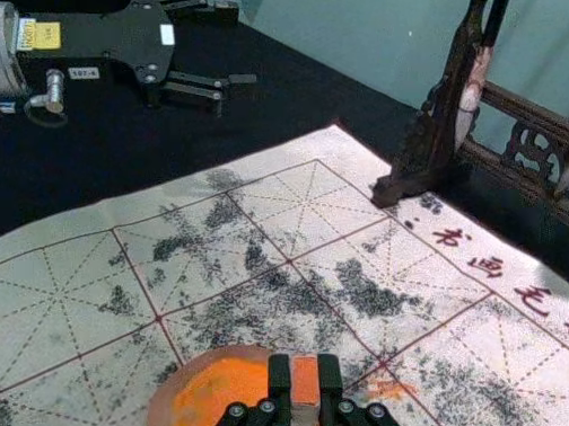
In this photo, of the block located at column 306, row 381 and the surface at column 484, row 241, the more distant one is the surface at column 484, row 241.
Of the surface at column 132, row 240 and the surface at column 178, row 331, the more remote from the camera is the surface at column 132, row 240.
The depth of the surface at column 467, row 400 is 23.8 cm.
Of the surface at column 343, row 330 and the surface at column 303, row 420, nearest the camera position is the surface at column 303, row 420.
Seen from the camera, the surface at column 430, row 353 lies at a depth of 26.0 cm.
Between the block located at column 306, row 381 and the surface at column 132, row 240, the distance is 22.0 cm.
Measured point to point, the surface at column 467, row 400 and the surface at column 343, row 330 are 7.8 cm apart.
